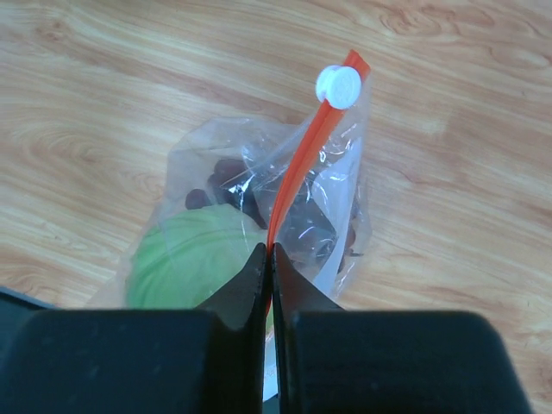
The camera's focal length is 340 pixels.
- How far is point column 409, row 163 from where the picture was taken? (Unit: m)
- 0.278 m
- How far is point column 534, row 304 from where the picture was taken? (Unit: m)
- 0.293 m
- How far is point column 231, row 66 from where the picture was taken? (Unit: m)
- 0.278 m
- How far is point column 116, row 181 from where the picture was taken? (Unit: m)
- 0.317 m
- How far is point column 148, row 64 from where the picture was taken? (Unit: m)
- 0.286 m
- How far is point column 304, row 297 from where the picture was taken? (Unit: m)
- 0.085 m
